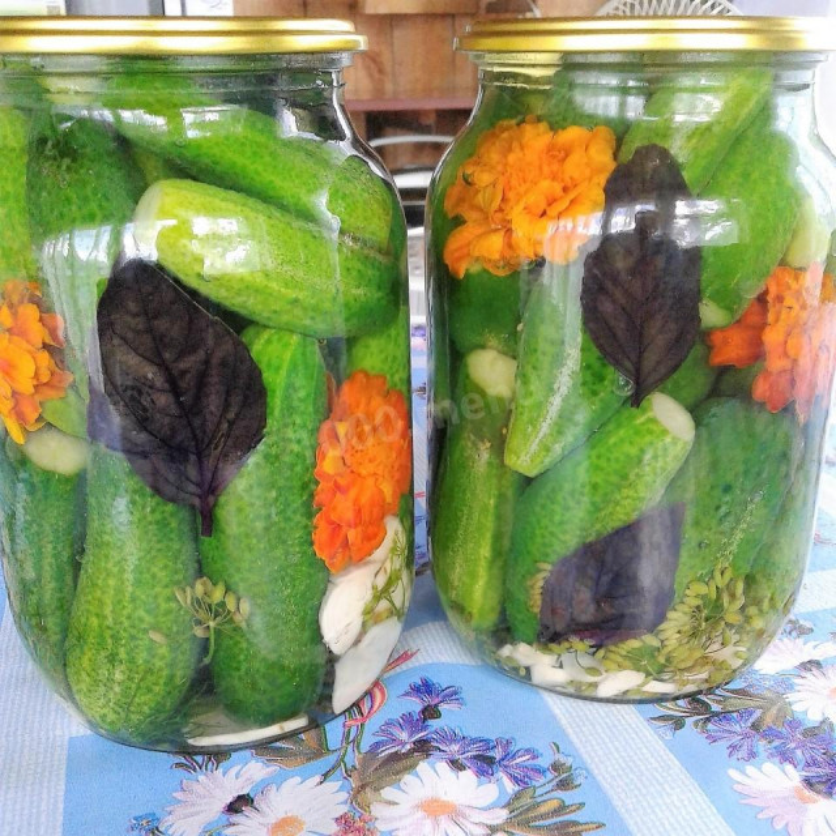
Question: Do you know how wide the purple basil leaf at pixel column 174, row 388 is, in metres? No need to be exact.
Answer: ~0.04 metres.

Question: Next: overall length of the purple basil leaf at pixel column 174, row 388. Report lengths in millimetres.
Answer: ~61 millimetres.

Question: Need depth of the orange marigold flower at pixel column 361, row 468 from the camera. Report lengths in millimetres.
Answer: ~340 millimetres.

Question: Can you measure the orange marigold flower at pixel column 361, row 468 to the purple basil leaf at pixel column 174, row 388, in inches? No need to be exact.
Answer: ~2 inches.

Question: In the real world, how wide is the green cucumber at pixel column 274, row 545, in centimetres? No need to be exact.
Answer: ~3 centimetres.

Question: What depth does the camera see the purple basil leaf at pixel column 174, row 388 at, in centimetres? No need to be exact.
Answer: ~31 centimetres.

